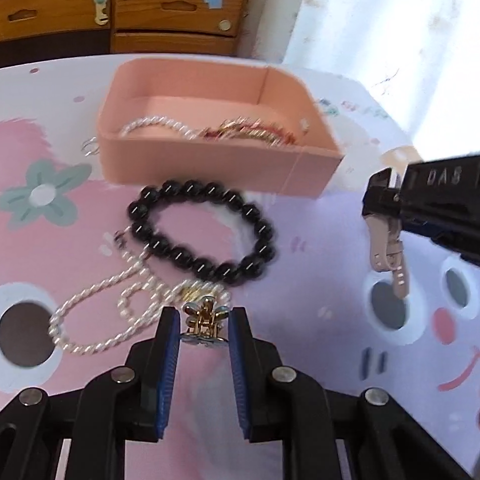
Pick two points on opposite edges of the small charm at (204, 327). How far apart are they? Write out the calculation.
Real span ≈ 2.3 cm
Edge pixels: (204, 345), (206, 295)
Apparent span = √((206 - 204)² + (345 - 295)²) = 50 px
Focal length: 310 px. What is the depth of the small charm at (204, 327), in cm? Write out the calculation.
Distance = focal length × real span / apparent span = 310 × 2.3 / 50 = 14.3 cm
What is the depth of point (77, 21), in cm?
61.5
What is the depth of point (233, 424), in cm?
14.4
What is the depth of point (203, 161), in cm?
20.8
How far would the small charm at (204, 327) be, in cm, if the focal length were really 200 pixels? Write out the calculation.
Distance = focal length × real span / apparent span = 200 × 2.3 / 50 = 9.2 cm
